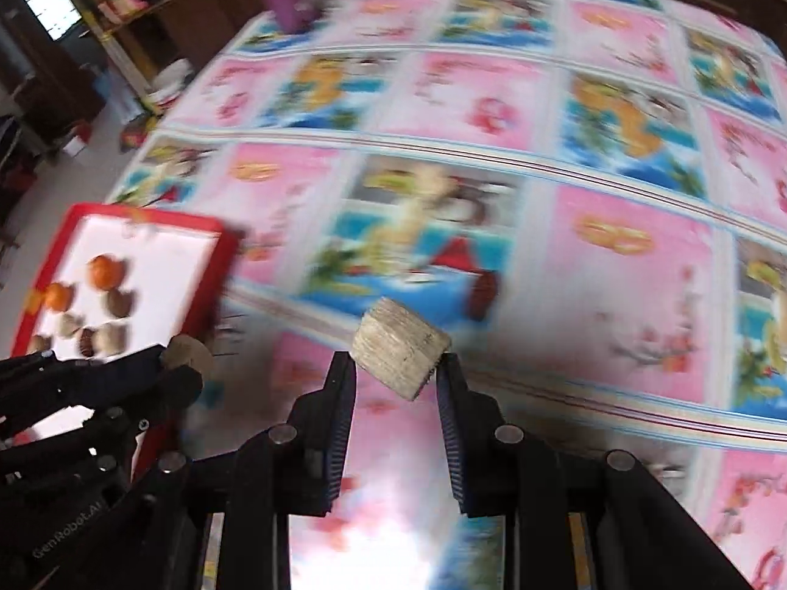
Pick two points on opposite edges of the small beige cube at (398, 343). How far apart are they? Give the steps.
Actual span ≈ 2.3 cm
Opposite edges: (376, 377), (417, 314)
Span in pixels = √((417 - 376)² + (377 - 314)²) = 75 px
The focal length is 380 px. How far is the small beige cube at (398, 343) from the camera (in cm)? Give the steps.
Distance from the camera = focal length × actual span / span in pixels = 380 × 2.3 / 75 = 11.7 cm
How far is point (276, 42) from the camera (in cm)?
43.3
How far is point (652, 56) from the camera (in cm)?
27.9
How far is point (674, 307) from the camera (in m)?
0.18
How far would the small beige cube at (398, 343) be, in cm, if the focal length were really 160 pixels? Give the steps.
Distance from the camera = focal length × actual span / span in pixels = 160 × 2.3 / 75 = 4.9 cm
